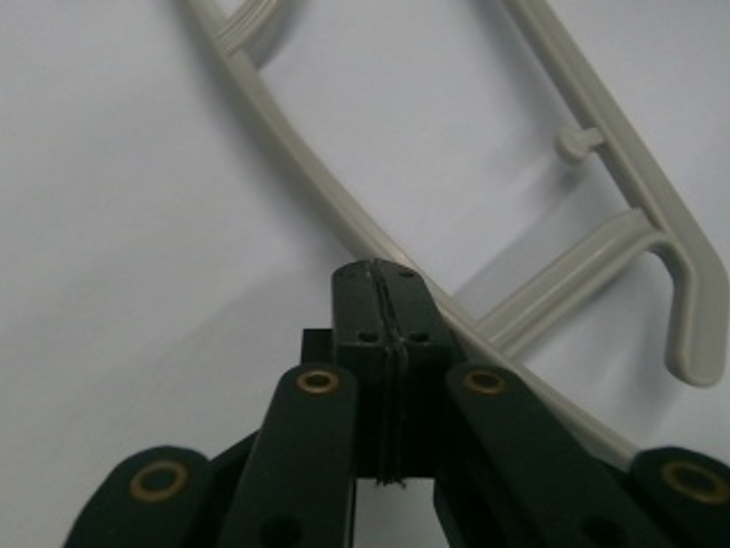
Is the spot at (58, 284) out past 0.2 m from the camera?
no
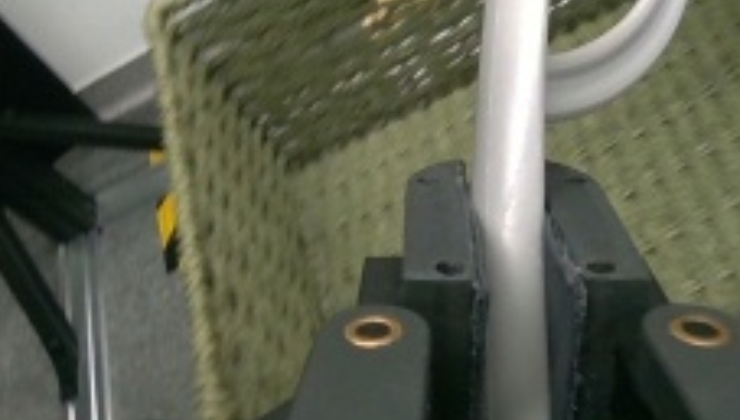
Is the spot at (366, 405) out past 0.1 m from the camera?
no
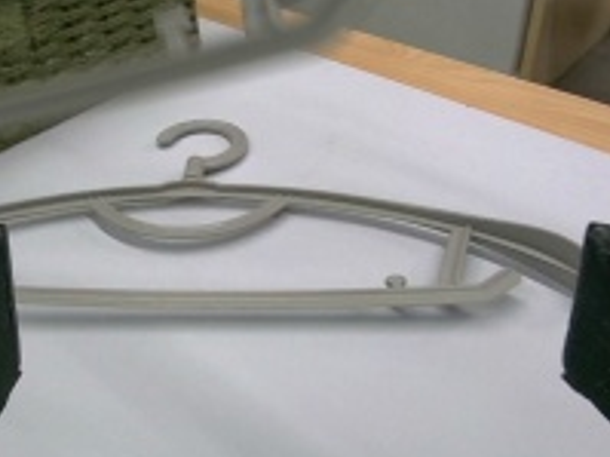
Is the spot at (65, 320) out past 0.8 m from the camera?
no
